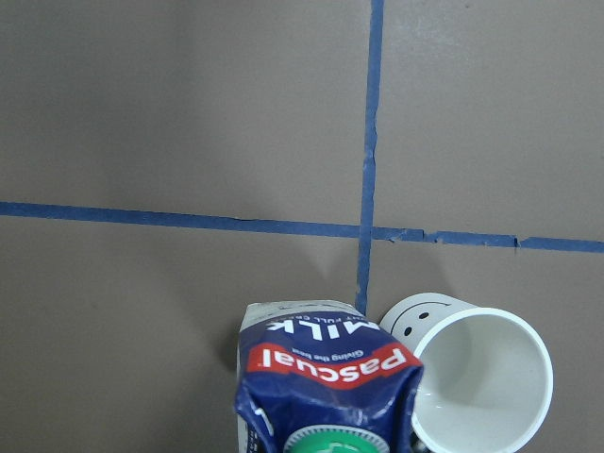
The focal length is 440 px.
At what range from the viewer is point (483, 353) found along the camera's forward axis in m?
0.32

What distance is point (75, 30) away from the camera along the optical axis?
314 mm

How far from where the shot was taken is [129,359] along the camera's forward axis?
32.2 cm

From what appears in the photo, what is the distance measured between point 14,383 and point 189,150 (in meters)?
0.21

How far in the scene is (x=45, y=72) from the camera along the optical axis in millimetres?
312

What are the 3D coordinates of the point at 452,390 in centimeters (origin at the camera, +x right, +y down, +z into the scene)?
(11.7, 12.5, 34.1)

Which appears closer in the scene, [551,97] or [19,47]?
[19,47]

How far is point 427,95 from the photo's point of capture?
348 millimetres

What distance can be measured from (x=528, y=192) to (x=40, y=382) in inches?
15.80

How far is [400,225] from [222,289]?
0.482ft

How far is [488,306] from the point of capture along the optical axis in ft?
1.17

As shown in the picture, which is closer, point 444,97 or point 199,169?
point 199,169

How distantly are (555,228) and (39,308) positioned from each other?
0.41 metres

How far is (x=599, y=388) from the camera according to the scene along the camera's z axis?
0.37 metres

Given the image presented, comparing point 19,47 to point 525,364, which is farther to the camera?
point 19,47

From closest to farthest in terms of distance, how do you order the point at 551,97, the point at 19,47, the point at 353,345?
the point at 353,345
the point at 19,47
the point at 551,97

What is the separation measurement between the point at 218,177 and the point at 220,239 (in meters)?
0.05

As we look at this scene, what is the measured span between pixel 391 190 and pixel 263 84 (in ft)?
0.42

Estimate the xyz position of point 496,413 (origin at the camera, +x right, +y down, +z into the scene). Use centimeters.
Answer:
(12.9, 12.3, 29.1)

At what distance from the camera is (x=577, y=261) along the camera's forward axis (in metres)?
0.37

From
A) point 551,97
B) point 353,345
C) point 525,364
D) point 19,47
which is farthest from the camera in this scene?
point 551,97

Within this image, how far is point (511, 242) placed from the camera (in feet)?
1.17

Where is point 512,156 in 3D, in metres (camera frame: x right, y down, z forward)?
(0.171, -0.059, 0.357)
